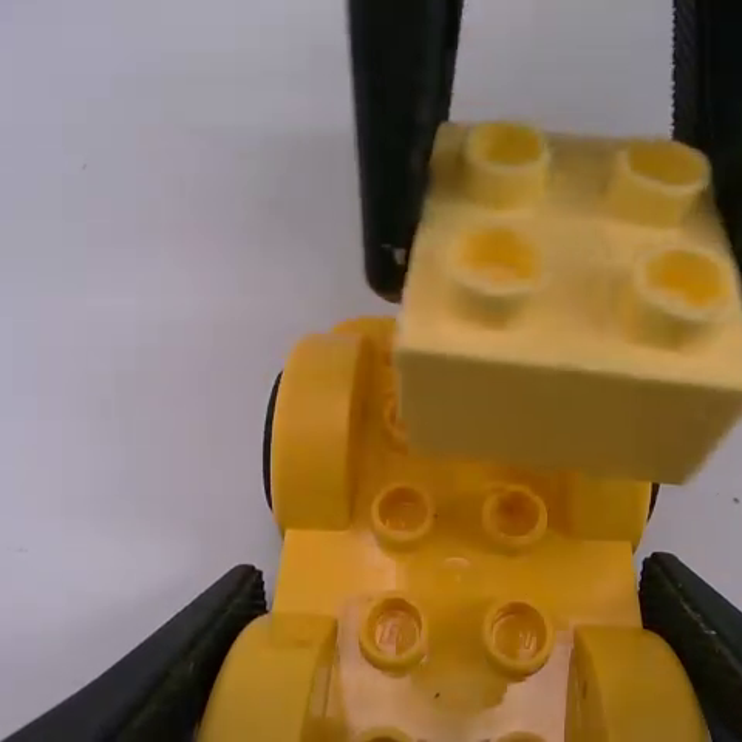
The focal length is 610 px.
> Where is the yellow block @ (575, 333) left-right relative to the gripper fingers, and how far? Report lengths in cm. Roughly is fine.
1 cm to the right
